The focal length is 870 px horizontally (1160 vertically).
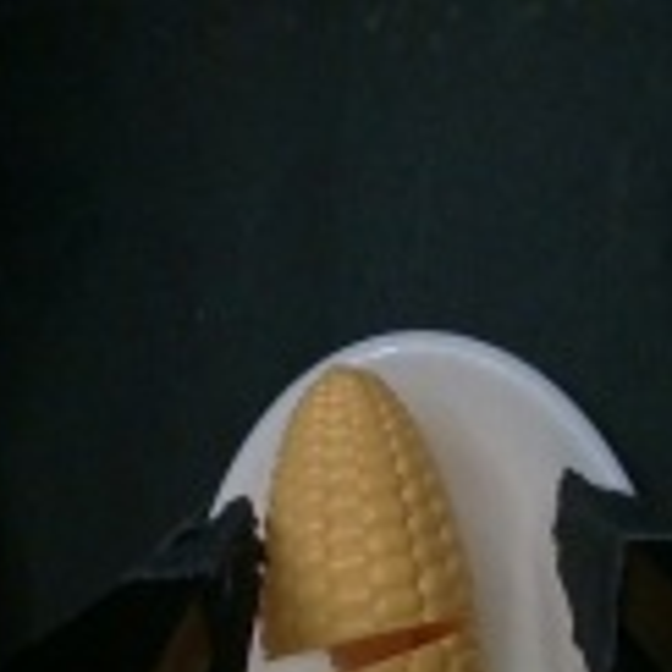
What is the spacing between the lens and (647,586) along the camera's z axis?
0.352 feet

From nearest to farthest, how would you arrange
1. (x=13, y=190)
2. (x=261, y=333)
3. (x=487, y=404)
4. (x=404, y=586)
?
(x=404, y=586)
(x=487, y=404)
(x=261, y=333)
(x=13, y=190)

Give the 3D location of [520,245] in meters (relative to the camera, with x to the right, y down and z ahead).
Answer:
(0.035, -0.013, 0.166)

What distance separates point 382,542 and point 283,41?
0.319 feet

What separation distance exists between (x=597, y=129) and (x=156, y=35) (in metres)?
0.108

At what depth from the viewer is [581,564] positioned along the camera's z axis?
0.131m

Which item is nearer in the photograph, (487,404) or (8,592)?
(487,404)

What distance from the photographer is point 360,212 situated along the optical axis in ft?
0.599

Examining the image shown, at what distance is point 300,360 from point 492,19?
0.065 m

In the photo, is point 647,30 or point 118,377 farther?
point 118,377

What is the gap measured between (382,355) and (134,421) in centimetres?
6.5

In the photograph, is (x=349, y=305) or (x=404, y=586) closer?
(x=404, y=586)

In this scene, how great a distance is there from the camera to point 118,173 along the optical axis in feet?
0.699

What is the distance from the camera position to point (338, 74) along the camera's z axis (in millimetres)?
189

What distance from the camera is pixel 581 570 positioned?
0.431 feet

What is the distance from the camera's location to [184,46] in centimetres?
20.9

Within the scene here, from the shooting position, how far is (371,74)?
0.186 meters

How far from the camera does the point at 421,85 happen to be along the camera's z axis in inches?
7.09

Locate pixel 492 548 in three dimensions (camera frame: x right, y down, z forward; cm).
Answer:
(2.9, 2.9, 15.7)

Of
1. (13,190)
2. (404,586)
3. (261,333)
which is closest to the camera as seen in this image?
(404,586)

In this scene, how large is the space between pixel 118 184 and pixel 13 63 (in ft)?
0.150

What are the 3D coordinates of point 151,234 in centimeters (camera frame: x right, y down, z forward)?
(-4.3, -1.8, 20.6)
